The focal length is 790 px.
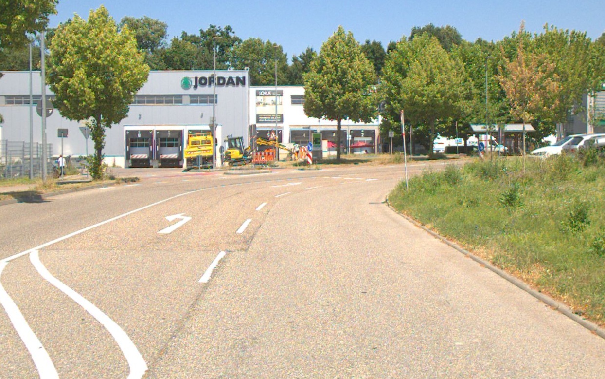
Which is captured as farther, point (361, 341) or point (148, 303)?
point (148, 303)

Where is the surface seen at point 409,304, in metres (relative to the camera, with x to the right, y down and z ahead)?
(1.09, 1.12, 8.06)

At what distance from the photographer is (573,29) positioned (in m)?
57.6

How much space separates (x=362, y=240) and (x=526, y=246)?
132 inches

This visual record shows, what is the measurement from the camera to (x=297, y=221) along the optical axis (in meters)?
17.7

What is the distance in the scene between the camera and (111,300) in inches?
318

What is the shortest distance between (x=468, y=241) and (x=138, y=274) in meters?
5.60

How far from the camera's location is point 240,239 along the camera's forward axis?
45.9ft

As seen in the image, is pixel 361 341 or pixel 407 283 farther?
pixel 407 283

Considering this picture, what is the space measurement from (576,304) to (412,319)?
1.77 m

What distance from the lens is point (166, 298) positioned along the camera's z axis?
8259mm

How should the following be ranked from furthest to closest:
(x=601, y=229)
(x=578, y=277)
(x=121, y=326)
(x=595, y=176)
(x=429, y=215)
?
(x=595, y=176)
(x=429, y=215)
(x=601, y=229)
(x=578, y=277)
(x=121, y=326)

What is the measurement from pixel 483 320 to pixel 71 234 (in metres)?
9.27

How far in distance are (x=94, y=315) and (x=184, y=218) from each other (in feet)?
35.1

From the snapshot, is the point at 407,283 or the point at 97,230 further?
the point at 97,230

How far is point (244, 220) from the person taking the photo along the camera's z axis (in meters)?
17.7

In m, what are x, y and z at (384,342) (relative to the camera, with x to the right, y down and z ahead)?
(0.67, 1.18, 6.44)

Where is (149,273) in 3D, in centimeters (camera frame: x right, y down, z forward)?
(-193, 100, 1000)

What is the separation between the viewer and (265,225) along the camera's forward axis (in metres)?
16.8

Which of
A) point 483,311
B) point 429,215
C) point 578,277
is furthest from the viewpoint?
point 429,215

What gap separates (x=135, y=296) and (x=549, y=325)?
13.7 feet

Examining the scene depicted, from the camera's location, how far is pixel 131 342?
252 inches

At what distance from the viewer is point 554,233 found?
12334mm
